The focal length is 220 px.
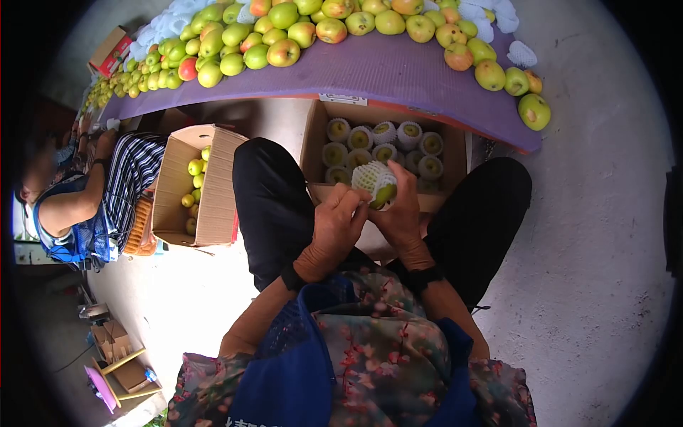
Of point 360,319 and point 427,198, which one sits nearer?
point 360,319

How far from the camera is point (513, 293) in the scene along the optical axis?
367 millimetres

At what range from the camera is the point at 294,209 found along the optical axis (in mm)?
407

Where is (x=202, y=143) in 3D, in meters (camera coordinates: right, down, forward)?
(-0.594, -0.315, 0.708)

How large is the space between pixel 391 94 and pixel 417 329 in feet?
1.17

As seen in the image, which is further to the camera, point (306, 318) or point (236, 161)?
point (236, 161)

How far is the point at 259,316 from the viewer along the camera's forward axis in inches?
11.28

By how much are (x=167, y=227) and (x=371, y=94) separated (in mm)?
903

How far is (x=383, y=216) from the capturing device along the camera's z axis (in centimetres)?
33.9

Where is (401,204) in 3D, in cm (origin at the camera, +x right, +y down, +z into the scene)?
(7.9, -2.5, 32.1)

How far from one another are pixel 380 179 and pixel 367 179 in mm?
22

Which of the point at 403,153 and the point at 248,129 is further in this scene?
the point at 248,129

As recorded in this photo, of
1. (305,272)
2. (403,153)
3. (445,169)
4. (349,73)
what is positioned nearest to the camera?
(305,272)

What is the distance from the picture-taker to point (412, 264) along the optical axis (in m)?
0.33

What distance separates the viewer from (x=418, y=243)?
33.6 centimetres

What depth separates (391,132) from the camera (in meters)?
0.64

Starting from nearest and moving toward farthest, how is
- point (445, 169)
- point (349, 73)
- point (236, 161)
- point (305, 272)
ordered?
point (305, 272) → point (349, 73) → point (236, 161) → point (445, 169)

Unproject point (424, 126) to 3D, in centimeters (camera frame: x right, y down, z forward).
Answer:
(25.7, -31.7, 65.8)

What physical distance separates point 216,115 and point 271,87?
2.368 ft

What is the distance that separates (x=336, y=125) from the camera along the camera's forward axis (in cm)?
66.5

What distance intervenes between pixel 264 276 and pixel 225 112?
2.882 ft

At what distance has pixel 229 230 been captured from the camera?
66.1cm

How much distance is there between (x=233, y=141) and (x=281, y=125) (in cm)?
24.8
